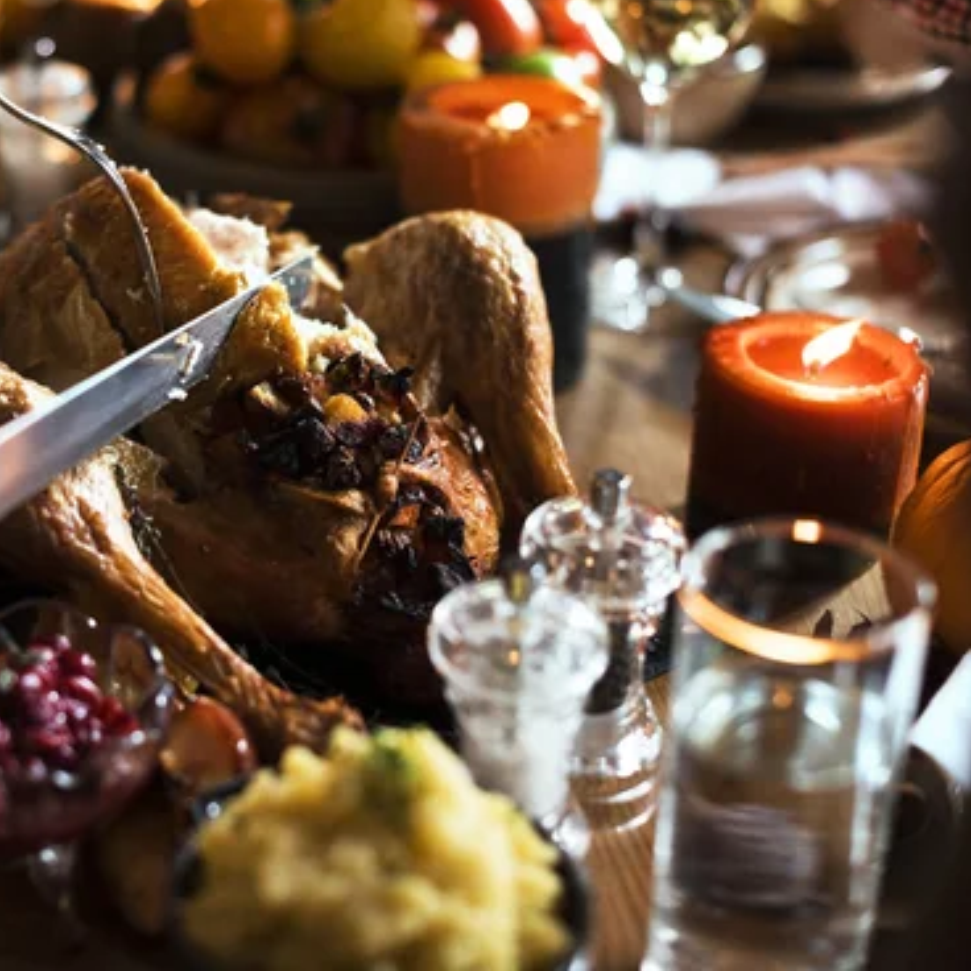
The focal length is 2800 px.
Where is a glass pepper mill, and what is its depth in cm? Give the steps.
Location: (631, 613)
Endpoints: (602, 470), (624, 827)
Size in pixels = √((624 - 602)² + (827 - 470)²) = 358 px
Real size ≈ 13.6 cm
Distance = focal length × real size / size in pixels = 2800 × 13.6 / 358 = 106.4 cm
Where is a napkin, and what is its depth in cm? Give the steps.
Location: (753, 196)
Endpoints: (600, 188), (927, 204)
Size in pixels = √((927 - 600)² + (204 - 188)²) = 327 px
Real size ≈ 18.2 cm
Distance = focal length × real size / size in pixels = 2800 × 18.2 / 327 = 155.8 cm
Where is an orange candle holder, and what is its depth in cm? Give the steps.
Location: (515, 180)
Endpoints: (460, 83), (587, 360)
Size in pixels = √((587 - 460)² + (360 - 83)²) = 305 px
Real size ≈ 14.8 cm
Distance = focal length × real size / size in pixels = 2800 × 14.8 / 305 = 135.9 cm
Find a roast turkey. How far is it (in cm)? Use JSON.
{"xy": [273, 426], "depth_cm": 114.4}
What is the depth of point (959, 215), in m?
0.795
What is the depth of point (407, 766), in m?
0.915
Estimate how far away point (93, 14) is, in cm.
170.1
